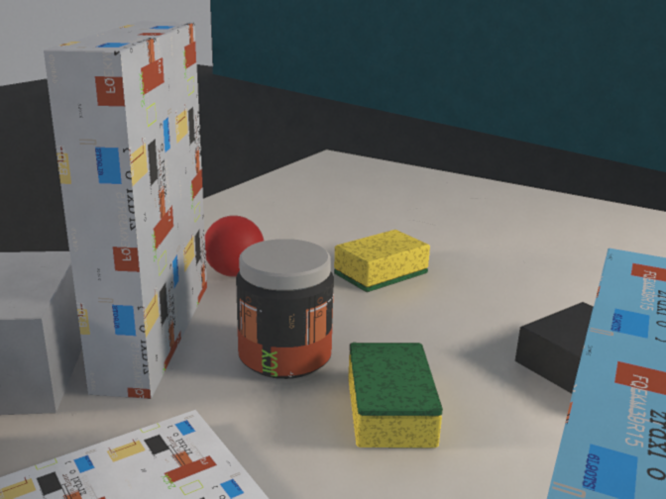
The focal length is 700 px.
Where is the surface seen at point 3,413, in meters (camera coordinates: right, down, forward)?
(-0.251, 0.125, 0.521)

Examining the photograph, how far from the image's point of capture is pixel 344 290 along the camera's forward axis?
736 mm

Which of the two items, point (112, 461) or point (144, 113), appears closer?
point (112, 461)

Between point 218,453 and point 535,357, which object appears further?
point 535,357

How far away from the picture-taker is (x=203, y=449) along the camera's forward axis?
47.5cm

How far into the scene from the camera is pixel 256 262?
0.559 meters

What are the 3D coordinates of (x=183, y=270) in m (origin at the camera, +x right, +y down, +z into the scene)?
(-0.136, 0.019, 0.631)

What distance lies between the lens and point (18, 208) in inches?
106.81

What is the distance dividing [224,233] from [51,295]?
22.8 cm

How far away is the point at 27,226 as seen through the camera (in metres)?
2.542

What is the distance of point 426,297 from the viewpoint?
728 mm

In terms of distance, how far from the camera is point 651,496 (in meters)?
0.199

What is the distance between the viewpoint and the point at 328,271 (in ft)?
1.867

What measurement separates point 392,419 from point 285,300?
12.4 centimetres

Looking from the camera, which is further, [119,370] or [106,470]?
[119,370]

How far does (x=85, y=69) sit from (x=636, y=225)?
752 millimetres

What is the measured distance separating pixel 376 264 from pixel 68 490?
0.385m
